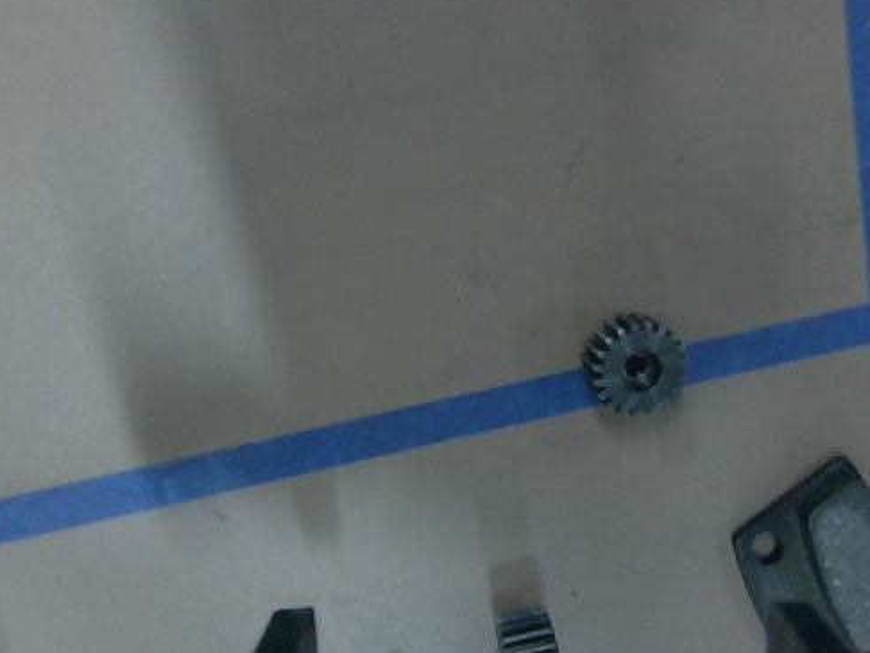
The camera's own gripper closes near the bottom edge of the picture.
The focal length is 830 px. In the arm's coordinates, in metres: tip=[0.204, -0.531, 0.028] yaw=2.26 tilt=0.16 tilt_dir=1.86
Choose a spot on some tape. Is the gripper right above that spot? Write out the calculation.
Tape: pixel (505, 412)
Going straight down, the gripper lands at: (504, 550)
Offset right in the image ≈ 0.000 m
Offset up in the image ≈ 0.035 m
Image right, in the arm's axes = (cos(yaw), sin(yaw)) = (cos(2.26), sin(2.26)) = (-0.636, 0.772)
Image up, in the arm's axes = (-sin(yaw), cos(yaw)) = (-0.772, -0.636)
Move = offset right · image right + offset up · image up = 0.000 · (-0.636, 0.772) + 0.035 · (-0.772, -0.636) = (-0.027, -0.022) m
Target = tip + move = (0.204, -0.531) + (-0.027, -0.022) = (0.177, -0.553) m
Distance to move = √((-0.027)² + (-0.022)²) = 0.035 m
Lined up (within 0.02 m)? 0.035 ≥ 0.02, so no
